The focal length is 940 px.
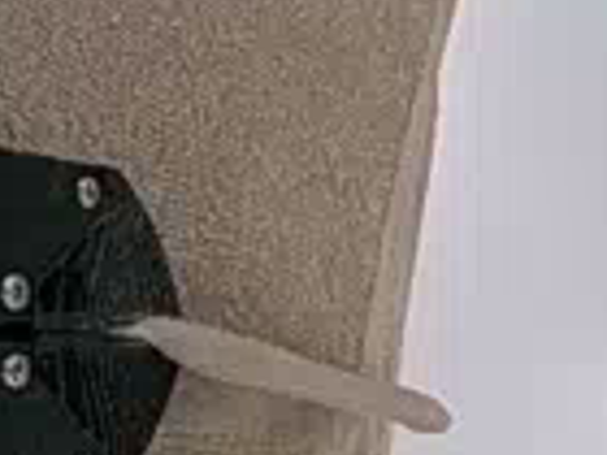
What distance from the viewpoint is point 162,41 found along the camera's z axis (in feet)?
0.772

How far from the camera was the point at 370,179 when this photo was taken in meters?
0.275

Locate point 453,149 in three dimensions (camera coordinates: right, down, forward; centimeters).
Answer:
(5.2, -2.7, 32.3)

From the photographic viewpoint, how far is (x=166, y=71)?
23.4cm

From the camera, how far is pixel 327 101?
0.269 m

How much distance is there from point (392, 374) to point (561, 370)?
10.4cm

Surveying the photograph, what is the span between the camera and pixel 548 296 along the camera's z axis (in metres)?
0.349

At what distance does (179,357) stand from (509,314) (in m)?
0.161

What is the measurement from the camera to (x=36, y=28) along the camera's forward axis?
0.702 feet

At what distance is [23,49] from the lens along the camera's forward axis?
0.211 m

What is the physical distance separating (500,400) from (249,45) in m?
0.147

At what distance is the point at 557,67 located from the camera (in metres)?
0.385

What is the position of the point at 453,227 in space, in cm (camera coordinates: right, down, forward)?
(5.1, 0.0, 31.5)

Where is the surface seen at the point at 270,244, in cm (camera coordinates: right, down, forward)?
(-0.7, 0.5, 24.7)

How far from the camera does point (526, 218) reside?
13.73 inches
